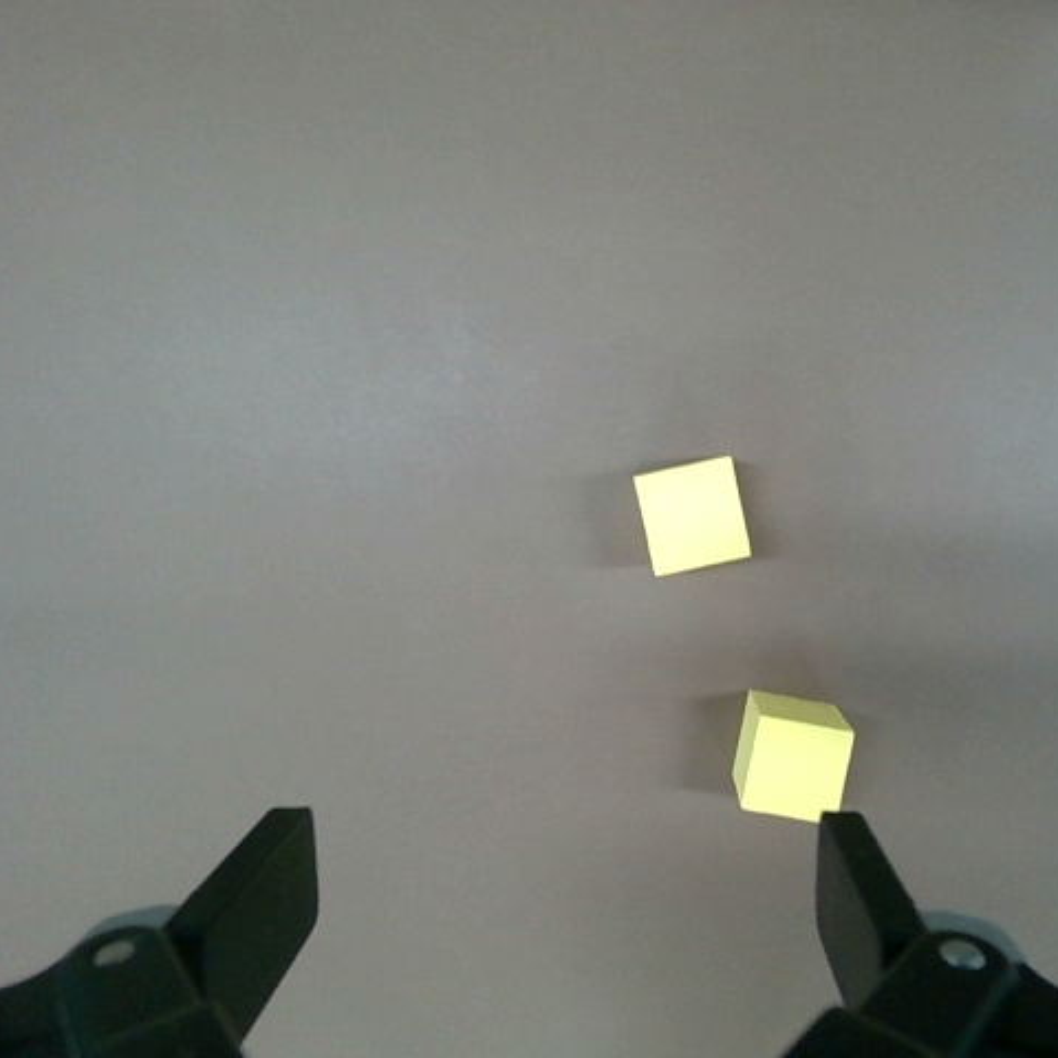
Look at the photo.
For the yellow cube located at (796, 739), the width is 6.8 cm.
